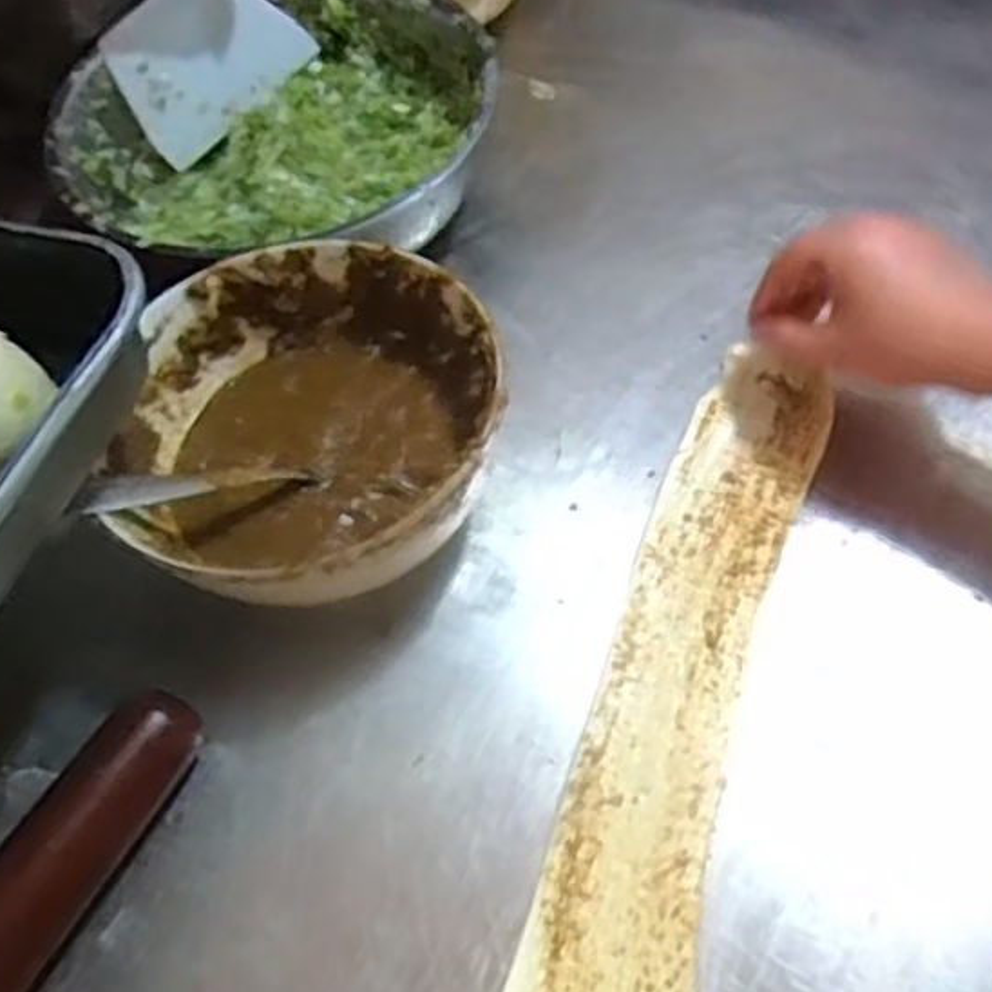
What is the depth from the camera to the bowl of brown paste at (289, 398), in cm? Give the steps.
Edges: (118, 433), (496, 433)
True size across the view ≈ 17.5 cm
Apparent size = 496 − 118 = 378 px
Focal length ≈ 1060 px
Depth = focal length × true size / apparent size = 1060 × 17.5 / 378 = 49.1 cm
